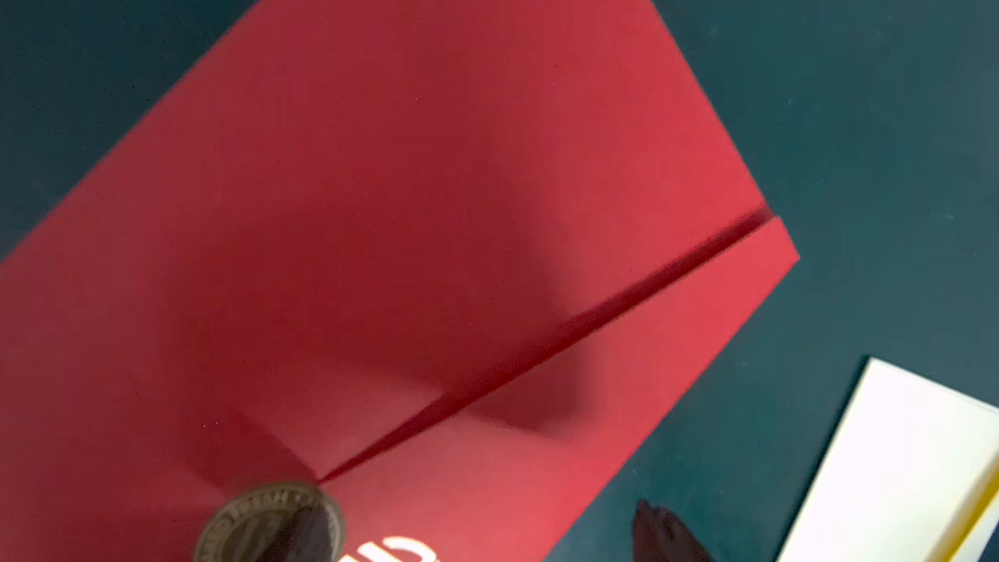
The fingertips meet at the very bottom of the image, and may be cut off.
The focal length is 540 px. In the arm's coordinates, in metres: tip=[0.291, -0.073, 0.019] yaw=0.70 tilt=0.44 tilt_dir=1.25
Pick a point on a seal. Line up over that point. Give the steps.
Seal: at (242, 535)
Spot straight below the gripper: (461, 492)
Error right in the image ≈ -0.040 m
Error up in the image ≈ 0.004 m
Image right, in the arm's axes = (cos(yaw), sin(yaw)) = (cos(0.70), sin(0.70)) = (0.765, 0.644)
Image up, in the arm's axes = (-sin(yaw), cos(yaw)) = (-0.644, 0.765)
Move = error right × image right + error up × image up = -0.040 × (0.765, 0.644) + 0.004 × (-0.644, 0.765) = (-0.033, -0.023) m
New position = tip + move = (0.291, -0.073) + (-0.033, -0.023) = (0.258, -0.096) m
Length of the move = √((-0.033)² + (-0.023)²) = 0.040 m
Lined up already (within 0.02 m)? 0.040 ≥ 0.02, so no
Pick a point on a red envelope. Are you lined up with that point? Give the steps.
Red envelope: at (389, 144)
Spot straight below the gripper: (461, 492)
Error right in the image ≈ -0.011 m
Error up in the image ≈ 0.064 m
Image right, in the arm's axes = (cos(yaw), sin(yaw)) = (cos(0.70), sin(0.70)) = (0.765, 0.644)
Image up, in the arm's axes = (-sin(yaw), cos(yaw)) = (-0.644, 0.765)
Move = error right × image right + error up × image up = -0.011 × (0.765, 0.644) + 0.064 × (-0.644, 0.765) = (-0.050, 0.042) m
New position = tip + move = (0.291, -0.073) + (-0.050, 0.042) = (0.241, -0.031) m
Length of the move = √((-0.050)² + 0.042²) = 0.065 m
Lined up (within 0.02 m)? 0.065 ≥ 0.02, so no
